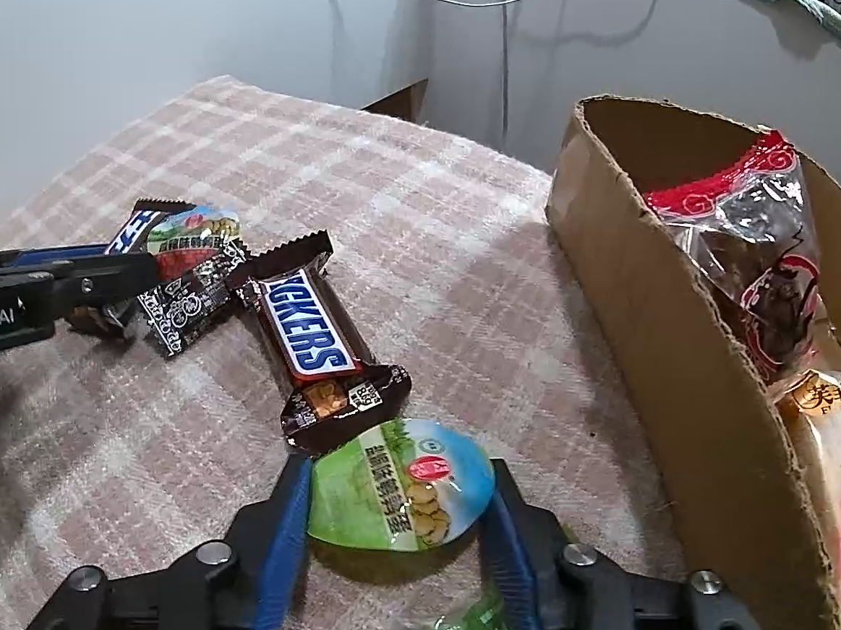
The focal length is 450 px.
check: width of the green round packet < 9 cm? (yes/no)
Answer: yes
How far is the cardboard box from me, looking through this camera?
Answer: 7.2 cm
